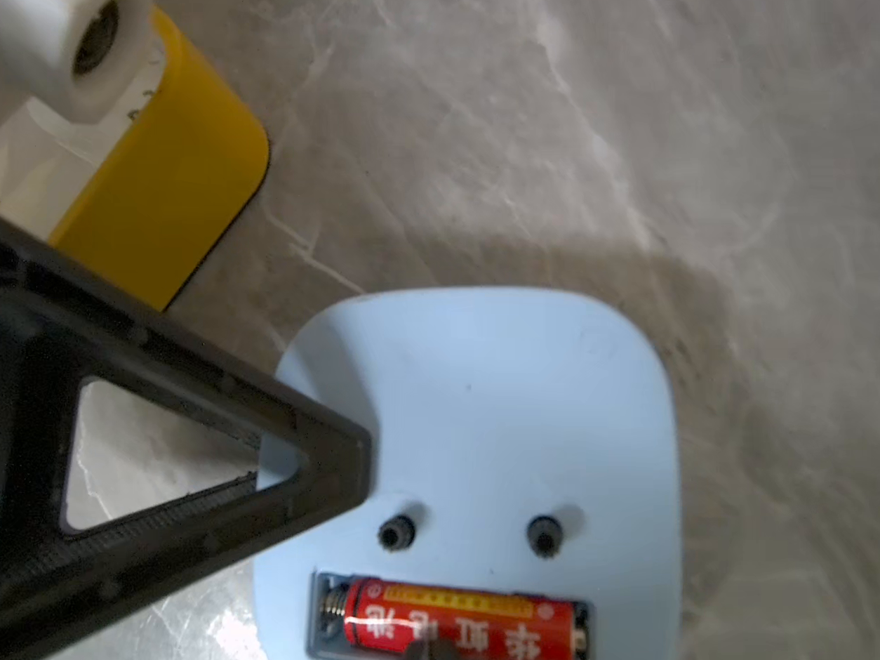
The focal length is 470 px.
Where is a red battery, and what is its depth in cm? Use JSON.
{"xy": [524, 635], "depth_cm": 9.0}
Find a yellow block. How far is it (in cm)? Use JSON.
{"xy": [178, 178], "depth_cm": 13.9}
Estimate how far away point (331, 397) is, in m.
0.105
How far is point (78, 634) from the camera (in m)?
0.067
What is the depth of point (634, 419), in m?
0.090
